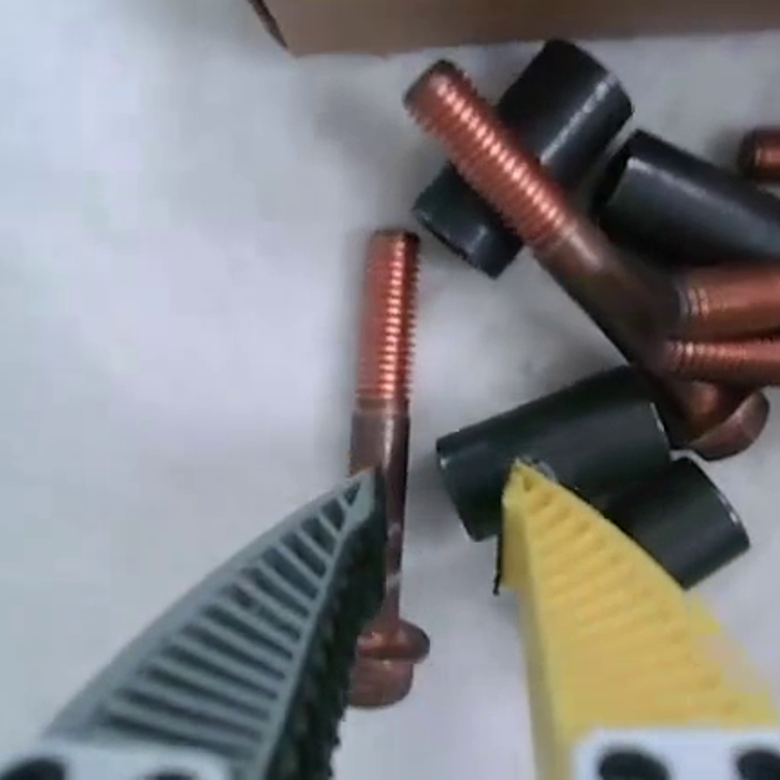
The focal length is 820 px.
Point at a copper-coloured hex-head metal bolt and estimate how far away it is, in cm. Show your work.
Pixel: (390, 643)
Opposite edges: (390, 231), (390, 702)
Apparent size = 702 - 231 = 471 px
Physical size ≈ 8.4 cm
Depth = focal length × physical size / apparent size = 820 × 8.4 / 471 = 14.6 cm
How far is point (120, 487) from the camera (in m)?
0.155
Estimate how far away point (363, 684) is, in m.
0.143
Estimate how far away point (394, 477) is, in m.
0.151
